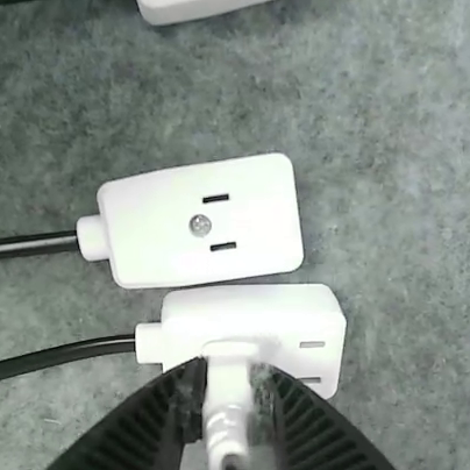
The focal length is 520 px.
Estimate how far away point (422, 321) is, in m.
0.16
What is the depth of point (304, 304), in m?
0.14
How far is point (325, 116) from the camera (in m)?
0.14
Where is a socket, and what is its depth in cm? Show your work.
Location: (298, 329)
Edges: (161, 313), (343, 344)
Size in pixels = sqrt((343 - 161)^2 + (344 - 313)^2) = 185 px
Physical size ≈ 5.0 cm
Distance = focal length * physical size / size in pixels = 520 * 5.0 / 185 = 14.1 cm
